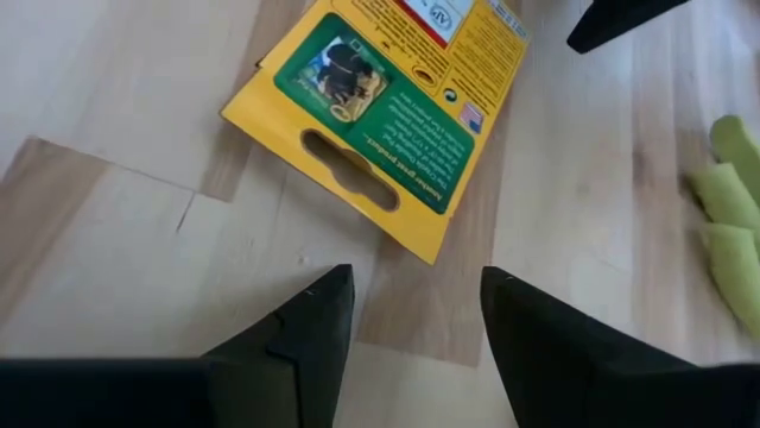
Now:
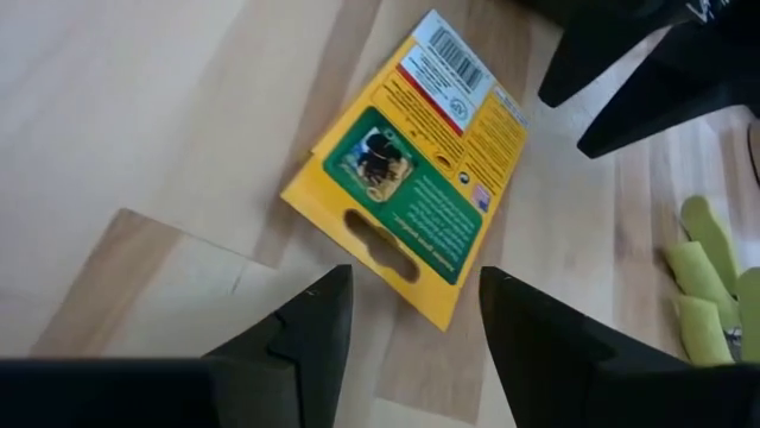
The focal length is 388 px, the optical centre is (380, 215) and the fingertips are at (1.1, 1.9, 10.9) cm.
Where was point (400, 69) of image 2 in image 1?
out of view
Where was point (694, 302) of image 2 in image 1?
[725, 230]
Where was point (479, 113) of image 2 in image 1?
[465, 22]
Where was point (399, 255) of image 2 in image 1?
[374, 181]
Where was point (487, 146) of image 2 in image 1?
[477, 60]
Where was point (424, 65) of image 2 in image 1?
out of view
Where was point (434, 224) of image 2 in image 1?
[416, 147]
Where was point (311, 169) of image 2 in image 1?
[260, 85]
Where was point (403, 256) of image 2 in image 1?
[378, 182]
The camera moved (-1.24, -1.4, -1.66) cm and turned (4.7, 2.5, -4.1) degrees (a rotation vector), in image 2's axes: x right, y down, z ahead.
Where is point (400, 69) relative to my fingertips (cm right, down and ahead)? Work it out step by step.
In image 1: out of view, so can't triangulate
Depth by eye ≈ 14.7 cm
Right of the camera = (x - centre x) * depth / focal length = (400 - 380) * 14.7 / 388 = 0.8 cm
Down from the camera = (y - centre y) * depth / focal length = (69 - 215) * 14.7 / 388 = -5.5 cm
From the fingertips = (right, down, depth) - fingertips = (0.8, -5.5, 14.7) - (1.1, 1.9, 10.9) = (-0.3, -7.4, 3.8) cm
If I closed now, would that point be between the fingertips? no
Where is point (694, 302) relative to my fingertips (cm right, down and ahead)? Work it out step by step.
In image 1: (725, 230)
Lens distortion: small
Without the rotation = (725, 230) rotated by (-4.7, -2.5, 4.1) degrees = (696, 284)
Parallax in y = 284 - 302 = -18 px
Pixels from centre = 284 - 215 = 69 px
Depth = (focal length * move down - pixels from centre * move ahead) / parallax = (388 * (-1.4) - 69 * (-1.66)) / (-18) = (-543.2 - (-114.54)) / (-18) = -428.66 / (-18) = 23.8 cm
Right of the camera ≈ 19.5 cm
Down from the camera ≈ 5.4 cm
From the fingertips = (right, down, depth) - fingertips = (19.5, 5.4, 23.8) - (1.1, 1.9, 10.9) = (18.4, 3.5, 12.9) cm
If I closed now, would that point be between the fingertips? no
